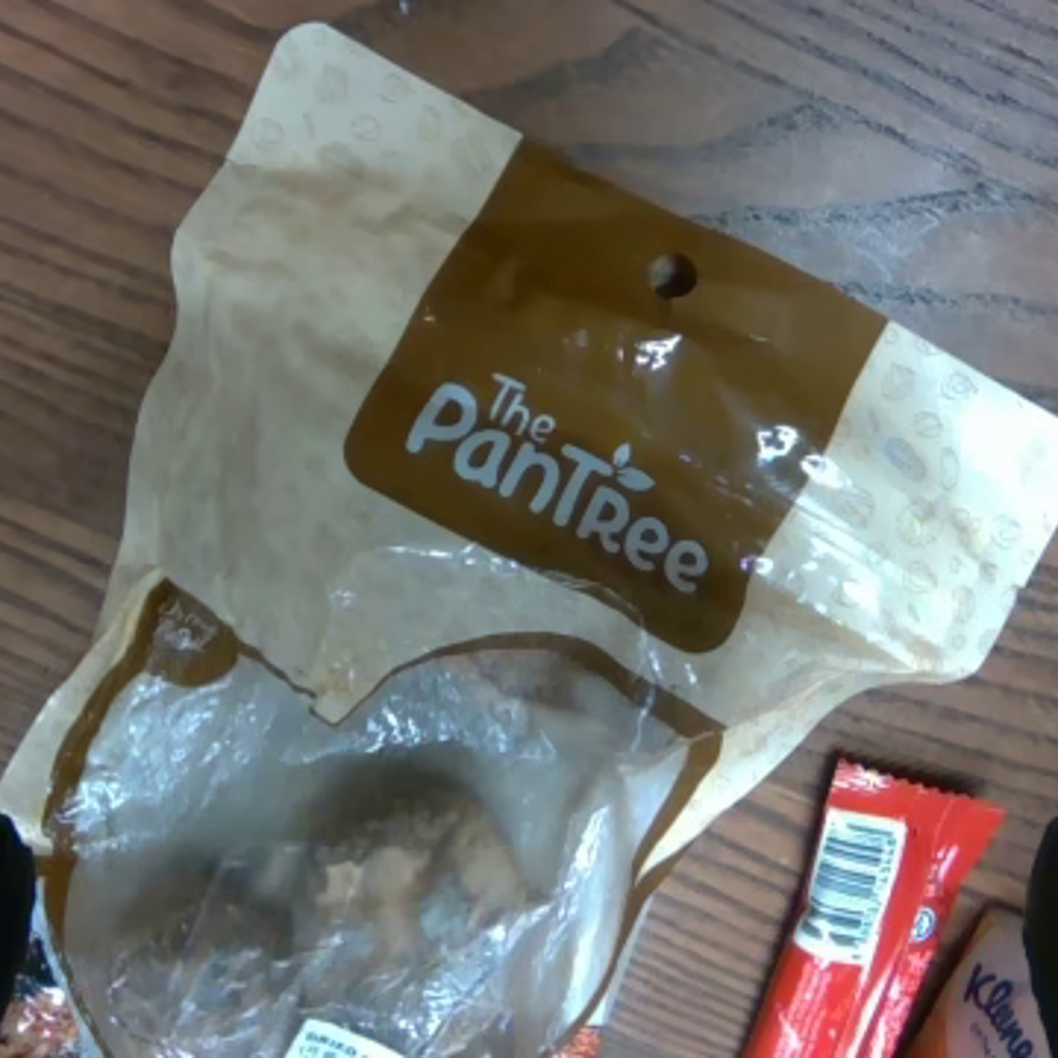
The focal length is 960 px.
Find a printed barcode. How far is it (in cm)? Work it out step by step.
Position in the image: (862, 839)
Endpoints: (813, 877), (884, 895)
Span in the image = sqrt((884 - 813)^2 + (895 - 877)^2) = 73 px
True span: about 1.4 cm
Distance from the camera = focal length * true span / span in the image = 960 * 1.4 / 73 = 18.4 cm
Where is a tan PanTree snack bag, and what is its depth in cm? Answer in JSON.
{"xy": [583, 501], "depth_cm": 15.4}
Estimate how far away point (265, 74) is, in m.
0.16
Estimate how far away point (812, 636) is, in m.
0.16
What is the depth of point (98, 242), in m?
0.17
